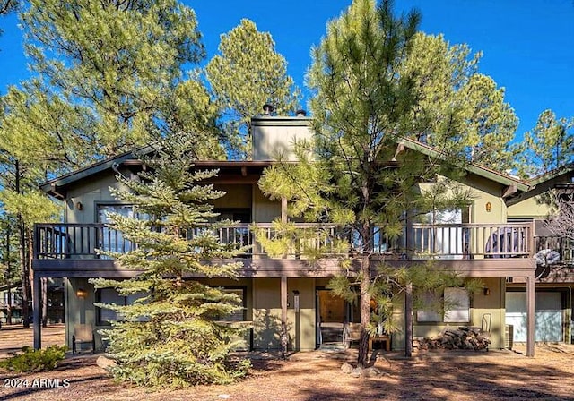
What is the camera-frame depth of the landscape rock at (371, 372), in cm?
800.0
